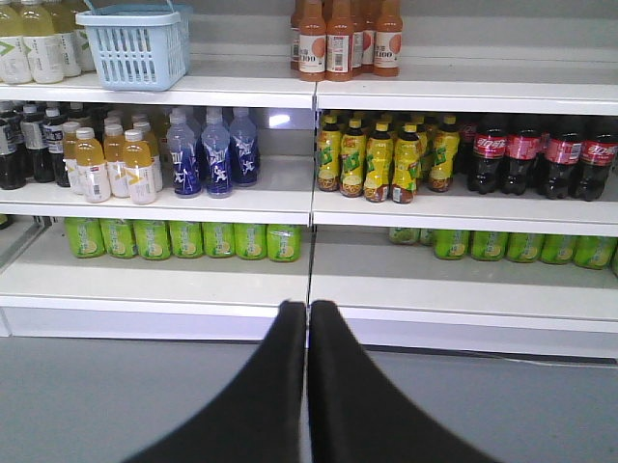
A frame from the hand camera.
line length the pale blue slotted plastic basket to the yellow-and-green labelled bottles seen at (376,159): 59 cm
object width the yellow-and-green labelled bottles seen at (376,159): 6 cm
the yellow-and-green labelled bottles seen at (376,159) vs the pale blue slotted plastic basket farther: the yellow-and-green labelled bottles
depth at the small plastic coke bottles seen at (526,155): 123 cm
